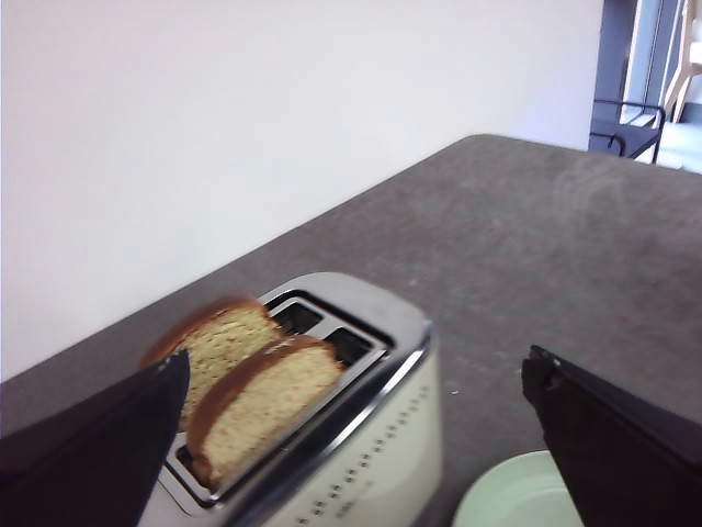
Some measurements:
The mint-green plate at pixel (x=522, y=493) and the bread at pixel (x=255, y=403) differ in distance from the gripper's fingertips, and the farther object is the mint-green plate.
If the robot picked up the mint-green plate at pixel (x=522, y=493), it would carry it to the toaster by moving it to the left in the frame.
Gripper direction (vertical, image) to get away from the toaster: up.
